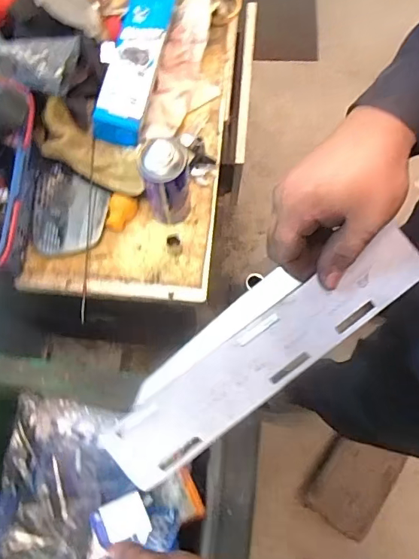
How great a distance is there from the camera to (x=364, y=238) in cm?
33.2

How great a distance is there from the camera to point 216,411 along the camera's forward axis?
38.0 centimetres

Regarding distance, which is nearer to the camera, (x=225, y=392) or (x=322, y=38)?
(x=225, y=392)

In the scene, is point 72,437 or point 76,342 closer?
point 72,437

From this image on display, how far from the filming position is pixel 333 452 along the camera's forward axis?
50.49 inches

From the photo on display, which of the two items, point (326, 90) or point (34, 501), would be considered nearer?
point (34, 501)

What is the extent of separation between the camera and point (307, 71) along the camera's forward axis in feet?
5.132

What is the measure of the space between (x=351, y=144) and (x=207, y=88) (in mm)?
508

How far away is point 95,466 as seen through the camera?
2.749 feet

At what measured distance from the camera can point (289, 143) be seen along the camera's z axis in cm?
151.4

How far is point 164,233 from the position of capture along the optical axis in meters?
0.721

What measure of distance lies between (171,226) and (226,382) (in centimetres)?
39.1

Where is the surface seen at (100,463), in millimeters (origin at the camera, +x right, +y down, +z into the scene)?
(-190, 313, 836)

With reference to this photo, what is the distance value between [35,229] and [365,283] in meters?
0.541

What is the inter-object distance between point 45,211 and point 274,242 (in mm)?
530

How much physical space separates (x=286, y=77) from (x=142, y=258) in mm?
1149

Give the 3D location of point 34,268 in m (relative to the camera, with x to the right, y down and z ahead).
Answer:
(-0.268, -0.018, 0.705)

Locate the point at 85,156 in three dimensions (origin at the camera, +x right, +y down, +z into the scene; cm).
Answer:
(-19.4, -19.3, 70.4)

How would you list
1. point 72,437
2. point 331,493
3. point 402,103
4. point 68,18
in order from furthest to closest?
point 331,493, point 72,437, point 68,18, point 402,103

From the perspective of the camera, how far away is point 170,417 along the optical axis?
37.9 cm

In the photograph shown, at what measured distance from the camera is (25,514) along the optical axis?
81.5 cm

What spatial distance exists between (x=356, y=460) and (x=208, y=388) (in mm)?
1009

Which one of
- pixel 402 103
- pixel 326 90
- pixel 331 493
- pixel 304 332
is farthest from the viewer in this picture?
pixel 326 90
